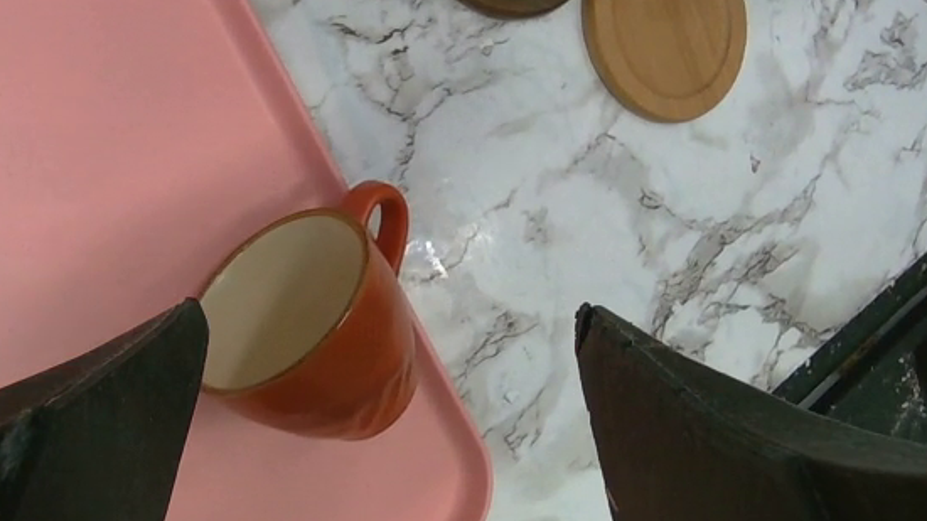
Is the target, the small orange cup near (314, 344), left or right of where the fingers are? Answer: left
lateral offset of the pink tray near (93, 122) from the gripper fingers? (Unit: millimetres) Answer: 93 left
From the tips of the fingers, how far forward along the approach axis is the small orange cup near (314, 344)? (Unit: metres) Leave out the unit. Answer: 0.006
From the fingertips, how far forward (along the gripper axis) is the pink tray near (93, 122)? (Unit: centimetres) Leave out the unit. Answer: 7.5
